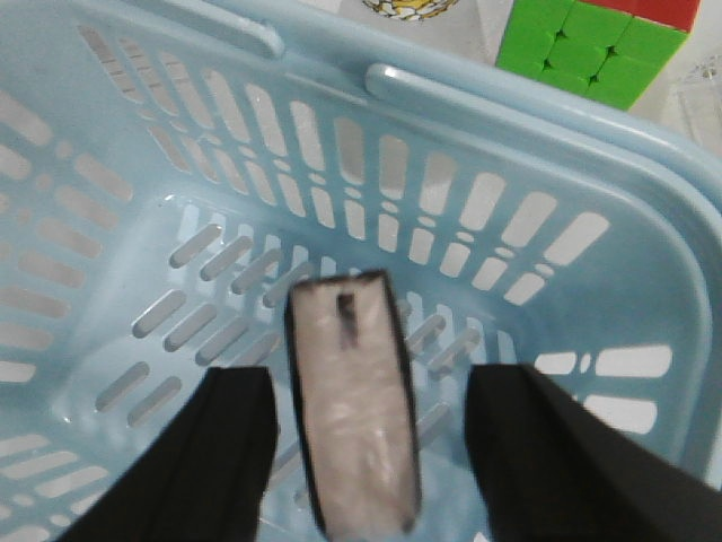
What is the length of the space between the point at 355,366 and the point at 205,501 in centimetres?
4.7

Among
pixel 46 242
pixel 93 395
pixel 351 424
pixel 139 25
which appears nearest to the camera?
pixel 351 424

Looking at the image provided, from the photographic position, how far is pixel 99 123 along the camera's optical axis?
0.921 feet

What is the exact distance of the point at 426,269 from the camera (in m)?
0.322

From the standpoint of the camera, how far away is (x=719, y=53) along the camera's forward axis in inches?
14.11

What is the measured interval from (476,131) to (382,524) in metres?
0.125

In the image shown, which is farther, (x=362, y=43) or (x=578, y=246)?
(x=578, y=246)

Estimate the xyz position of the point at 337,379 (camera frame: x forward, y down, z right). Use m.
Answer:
(0.118, 0.026, -0.004)

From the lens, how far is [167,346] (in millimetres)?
337

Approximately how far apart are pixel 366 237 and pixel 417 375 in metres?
0.087

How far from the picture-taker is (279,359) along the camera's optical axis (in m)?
0.333

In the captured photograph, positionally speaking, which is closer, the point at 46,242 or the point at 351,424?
the point at 351,424

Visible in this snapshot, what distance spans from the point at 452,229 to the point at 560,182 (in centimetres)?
7.6

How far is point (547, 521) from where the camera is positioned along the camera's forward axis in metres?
0.079

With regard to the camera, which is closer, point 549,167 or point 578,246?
point 549,167

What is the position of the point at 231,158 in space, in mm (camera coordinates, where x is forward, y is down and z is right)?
(291, -52, -66)

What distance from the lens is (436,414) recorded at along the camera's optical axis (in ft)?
1.052

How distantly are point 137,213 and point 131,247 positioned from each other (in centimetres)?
2.2

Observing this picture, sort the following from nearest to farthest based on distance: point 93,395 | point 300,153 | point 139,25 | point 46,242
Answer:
point 139,25 → point 300,153 → point 46,242 → point 93,395

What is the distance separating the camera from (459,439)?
1.038 feet

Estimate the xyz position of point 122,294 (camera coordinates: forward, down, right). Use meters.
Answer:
(0.347, 0.023, -0.146)

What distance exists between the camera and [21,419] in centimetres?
30.4

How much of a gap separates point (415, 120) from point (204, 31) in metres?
0.082
